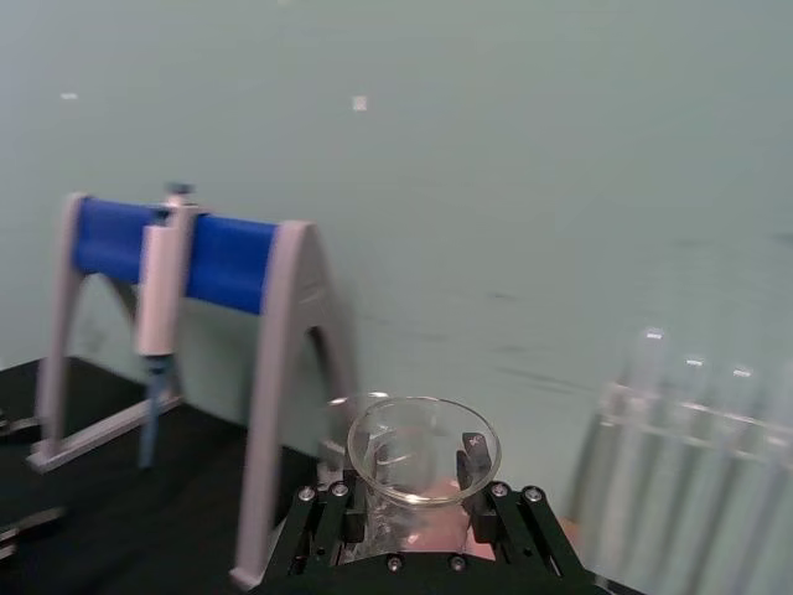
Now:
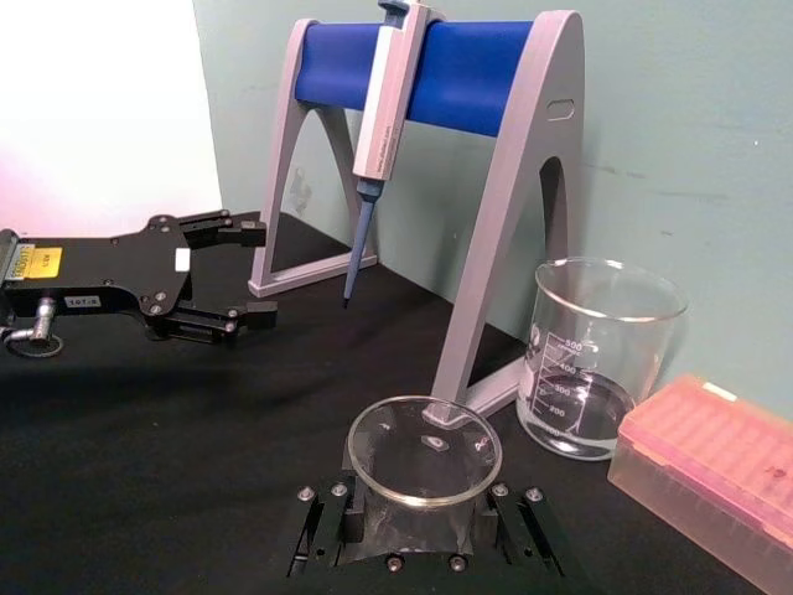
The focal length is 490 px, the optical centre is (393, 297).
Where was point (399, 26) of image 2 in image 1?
[168, 225]
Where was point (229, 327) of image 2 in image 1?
[3, 549]
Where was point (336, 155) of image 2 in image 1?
[124, 311]
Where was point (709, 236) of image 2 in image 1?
[443, 366]
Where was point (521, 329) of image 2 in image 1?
[319, 452]
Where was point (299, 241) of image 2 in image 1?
[93, 393]
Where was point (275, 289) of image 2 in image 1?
[67, 457]
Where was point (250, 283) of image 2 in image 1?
[34, 458]
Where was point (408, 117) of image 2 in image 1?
[187, 294]
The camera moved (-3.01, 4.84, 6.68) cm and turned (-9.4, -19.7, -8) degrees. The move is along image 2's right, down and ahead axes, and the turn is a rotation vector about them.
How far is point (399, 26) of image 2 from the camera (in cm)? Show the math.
In image 1: (168, 225)
Lens distortion: small
Corrected for the turn = (168, 225) rotated by (9.4, 19.7, 8) degrees = (362, 131)
Parallax in y = 131 - 26 = 105 px
Pixels from centre = 131 - 297 = -166 px
Depth = (focal length * move down - pixels from centre * move ahead) / parallax = (490 * 4.84 - (-166) * 6.68) / 105 = (2371.6 - (-1108.88)) / 105 = 3480.48 / 105 = 33.1 cm
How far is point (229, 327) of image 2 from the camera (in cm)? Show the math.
In image 1: (3, 549)
Lens distortion: small
Corrected for the turn = (3, 549) rotated by (9.4, 19.7, 8) degrees = (220, 387)
Parallax in y = 387 - 327 = 60 px
Pixels from centre = 387 - 297 = 90 px
Depth = (focal length * move down - pixels from centre * move ahead) / parallax = (490 * 4.84 - 90 * 6.68) / 60 = (2371.6 - 601.2) / 60 = 1770.4 / 60 = 29.5 cm
